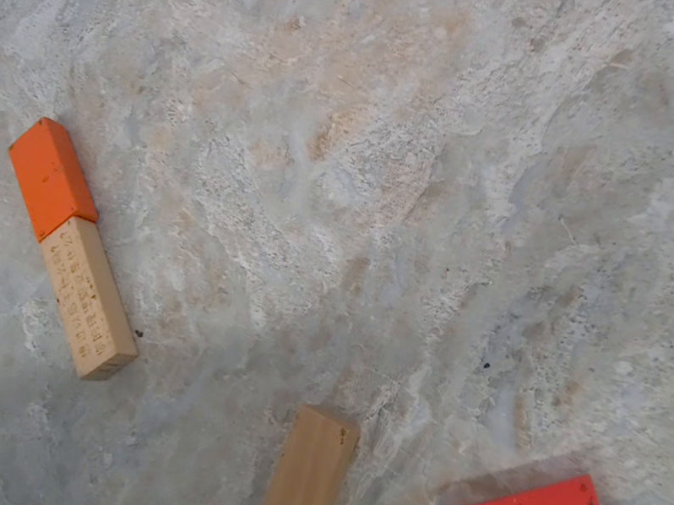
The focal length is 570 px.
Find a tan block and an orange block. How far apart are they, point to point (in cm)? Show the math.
Tan block: pixel (100, 336), depth ≈ 27.2 cm
Orange block: pixel (55, 192), depth ≈ 29.6 cm
Offset across the image ≈ 7.8 cm
Depth offset = 29.6 - 27.2 = 2.4 cm
Straight-line distance = √(offset across the image² + depth offset²) = √(7.8² + 2.4²) = 8.2 cm
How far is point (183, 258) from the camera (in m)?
0.282
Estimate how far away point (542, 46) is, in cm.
24.1
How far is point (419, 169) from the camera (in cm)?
25.0
